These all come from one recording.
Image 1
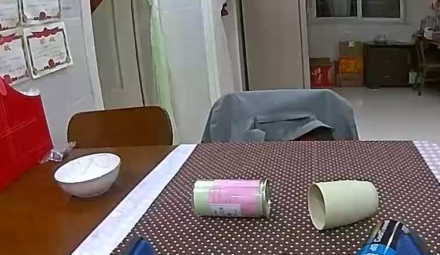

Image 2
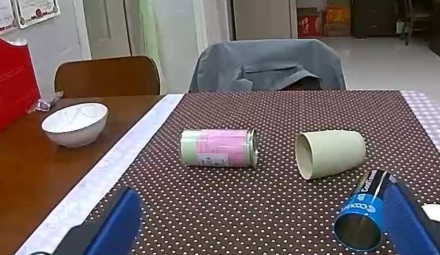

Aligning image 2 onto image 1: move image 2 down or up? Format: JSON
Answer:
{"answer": "down"}
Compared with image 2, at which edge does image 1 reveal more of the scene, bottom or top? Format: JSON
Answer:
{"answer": "top"}
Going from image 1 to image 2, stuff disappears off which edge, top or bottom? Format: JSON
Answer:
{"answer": "top"}
